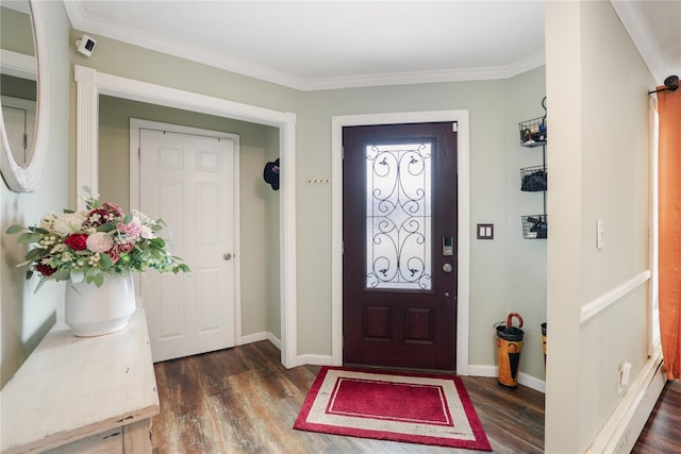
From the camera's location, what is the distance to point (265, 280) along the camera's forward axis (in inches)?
135

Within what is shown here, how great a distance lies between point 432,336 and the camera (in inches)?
103

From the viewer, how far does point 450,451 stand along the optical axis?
67.7 inches

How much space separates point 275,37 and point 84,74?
120cm

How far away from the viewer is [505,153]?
2506mm

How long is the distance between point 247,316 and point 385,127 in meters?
2.42

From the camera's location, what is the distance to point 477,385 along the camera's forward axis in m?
2.42

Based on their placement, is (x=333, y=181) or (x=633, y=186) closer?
(x=633, y=186)

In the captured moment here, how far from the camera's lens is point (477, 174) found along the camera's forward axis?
8.38ft

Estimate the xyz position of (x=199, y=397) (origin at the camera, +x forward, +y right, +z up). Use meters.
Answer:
(2.28, -1.06, -1.28)

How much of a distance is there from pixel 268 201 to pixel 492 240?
89.6 inches

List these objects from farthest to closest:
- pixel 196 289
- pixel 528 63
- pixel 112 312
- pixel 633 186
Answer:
pixel 196 289 → pixel 528 63 → pixel 633 186 → pixel 112 312

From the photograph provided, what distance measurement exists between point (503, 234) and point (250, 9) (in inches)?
95.9

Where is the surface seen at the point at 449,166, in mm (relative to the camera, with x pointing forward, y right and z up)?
(2570, 922, 513)

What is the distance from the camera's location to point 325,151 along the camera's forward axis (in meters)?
2.75

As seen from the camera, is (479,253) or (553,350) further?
(479,253)

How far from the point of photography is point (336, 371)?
264 cm

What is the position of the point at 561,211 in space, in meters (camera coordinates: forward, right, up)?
(1.25, 0.91, 0.07)

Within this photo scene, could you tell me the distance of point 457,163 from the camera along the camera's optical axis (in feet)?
8.42

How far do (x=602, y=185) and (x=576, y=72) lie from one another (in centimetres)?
55

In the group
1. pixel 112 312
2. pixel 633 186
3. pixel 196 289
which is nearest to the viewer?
pixel 112 312

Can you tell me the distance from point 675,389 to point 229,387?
10.9 ft

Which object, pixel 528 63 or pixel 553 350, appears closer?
pixel 553 350
